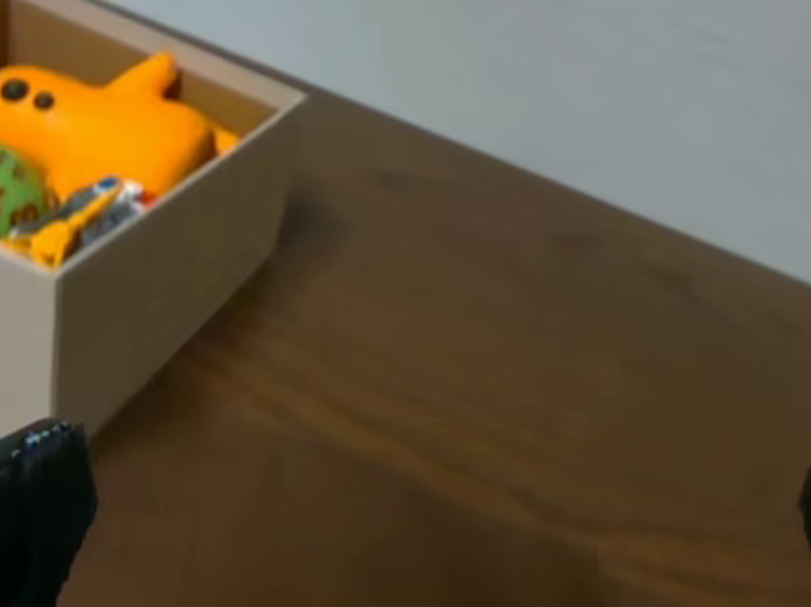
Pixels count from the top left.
What is the depth gap between the gripper fingertips and the yellow toy at (101,132), along the approach direction only, in cm? Digits only.

27.0

Relative to the gripper, how far over to the left or right is the yellow toy at (101,132), in cm? Digits only. Use signs: + is right.

-16.3

